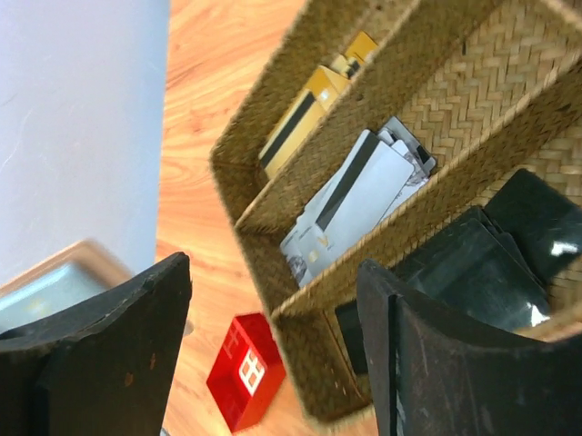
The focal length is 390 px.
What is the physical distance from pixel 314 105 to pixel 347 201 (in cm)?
9.2

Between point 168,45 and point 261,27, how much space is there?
9.39 inches

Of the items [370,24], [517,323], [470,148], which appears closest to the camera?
[470,148]

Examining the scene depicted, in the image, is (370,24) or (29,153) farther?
(29,153)

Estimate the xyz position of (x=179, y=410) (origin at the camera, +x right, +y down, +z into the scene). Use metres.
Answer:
(-0.149, 0.258, 0.520)

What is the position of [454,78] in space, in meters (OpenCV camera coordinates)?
(0.107, -0.091, 0.254)

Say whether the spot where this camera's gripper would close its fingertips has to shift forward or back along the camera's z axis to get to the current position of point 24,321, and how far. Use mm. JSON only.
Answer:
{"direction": "forward", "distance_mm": 49}

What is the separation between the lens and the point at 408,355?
0.263 feet

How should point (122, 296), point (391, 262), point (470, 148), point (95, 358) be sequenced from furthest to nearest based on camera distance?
point (391, 262) > point (470, 148) > point (122, 296) > point (95, 358)

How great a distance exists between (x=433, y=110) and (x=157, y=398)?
0.786 feet

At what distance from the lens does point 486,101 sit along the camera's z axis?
0.24 meters

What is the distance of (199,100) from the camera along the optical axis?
0.51 meters

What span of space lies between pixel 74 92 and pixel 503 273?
1.930 feet

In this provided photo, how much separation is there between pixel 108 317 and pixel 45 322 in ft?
0.04

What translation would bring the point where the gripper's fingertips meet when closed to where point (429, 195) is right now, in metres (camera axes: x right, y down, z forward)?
(0.082, -0.029, 0.062)

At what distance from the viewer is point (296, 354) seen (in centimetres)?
28.3

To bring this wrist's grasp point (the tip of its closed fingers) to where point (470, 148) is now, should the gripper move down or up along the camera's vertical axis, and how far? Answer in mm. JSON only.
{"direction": "up", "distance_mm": 50}

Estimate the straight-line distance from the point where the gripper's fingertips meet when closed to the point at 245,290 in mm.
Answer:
279

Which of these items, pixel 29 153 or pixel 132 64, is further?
pixel 132 64

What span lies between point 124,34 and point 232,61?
254 millimetres

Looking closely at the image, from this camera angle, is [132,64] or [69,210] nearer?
[69,210]

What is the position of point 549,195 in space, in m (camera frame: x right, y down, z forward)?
(0.140, -0.012, 0.211)

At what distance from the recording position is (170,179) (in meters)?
0.56

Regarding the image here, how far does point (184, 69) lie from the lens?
0.55 metres

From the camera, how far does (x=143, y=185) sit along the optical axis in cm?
62.7

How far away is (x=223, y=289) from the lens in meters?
0.45

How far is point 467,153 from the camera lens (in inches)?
7.40
